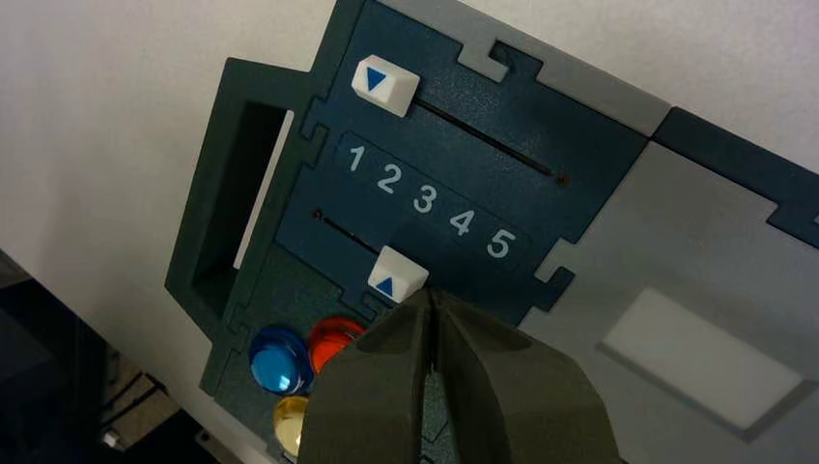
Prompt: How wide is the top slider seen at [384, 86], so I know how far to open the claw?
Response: 2 cm

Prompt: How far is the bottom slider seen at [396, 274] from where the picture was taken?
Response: 15 cm

